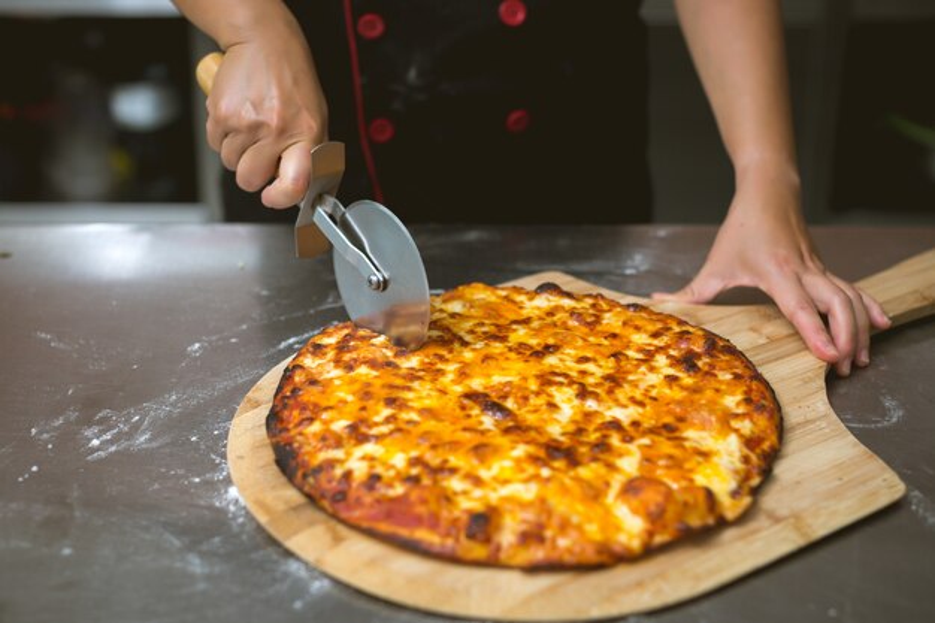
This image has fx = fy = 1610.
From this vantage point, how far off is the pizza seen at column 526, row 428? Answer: 91.6 centimetres
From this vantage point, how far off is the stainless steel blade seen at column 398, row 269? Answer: 97.9 centimetres
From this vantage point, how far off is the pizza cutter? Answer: 99.5 centimetres
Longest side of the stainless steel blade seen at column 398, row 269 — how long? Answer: 9.5 centimetres
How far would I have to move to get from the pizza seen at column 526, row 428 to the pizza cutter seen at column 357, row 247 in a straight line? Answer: 16.7 centimetres
